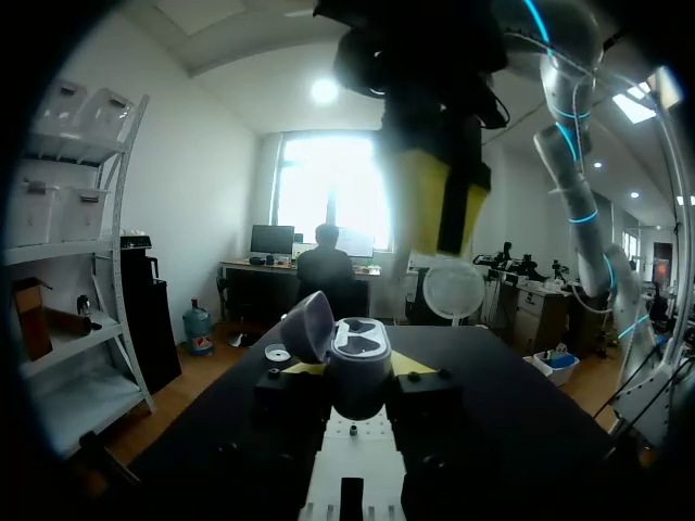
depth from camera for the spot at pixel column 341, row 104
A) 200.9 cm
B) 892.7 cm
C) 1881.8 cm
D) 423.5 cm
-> A
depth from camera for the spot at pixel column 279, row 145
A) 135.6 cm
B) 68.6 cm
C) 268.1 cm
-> C
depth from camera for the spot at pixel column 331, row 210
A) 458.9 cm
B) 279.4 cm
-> B
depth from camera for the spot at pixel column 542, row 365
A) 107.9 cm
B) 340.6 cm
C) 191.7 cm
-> A
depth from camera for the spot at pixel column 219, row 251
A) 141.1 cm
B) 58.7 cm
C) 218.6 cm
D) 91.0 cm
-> C
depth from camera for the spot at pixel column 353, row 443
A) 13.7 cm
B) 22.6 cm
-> B
